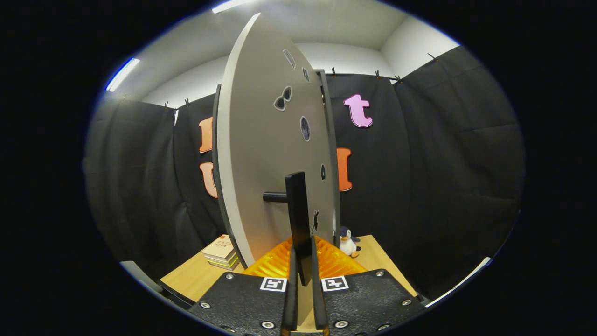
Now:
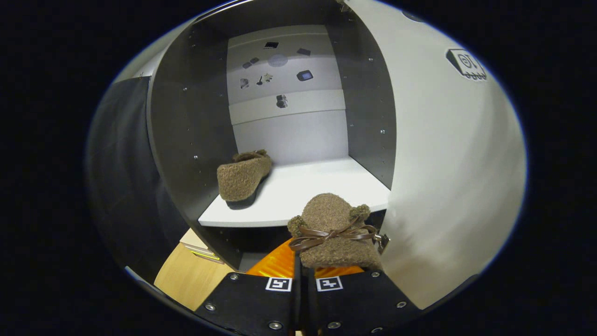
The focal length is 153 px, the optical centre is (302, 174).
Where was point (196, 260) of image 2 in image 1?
[208, 268]
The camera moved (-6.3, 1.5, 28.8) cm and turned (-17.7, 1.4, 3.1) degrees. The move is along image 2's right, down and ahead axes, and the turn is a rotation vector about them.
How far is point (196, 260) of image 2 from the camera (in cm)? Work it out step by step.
Same point in image 1: (208, 268)
Lens distortion: too large to triangulate
Depth ≈ 37.8 cm
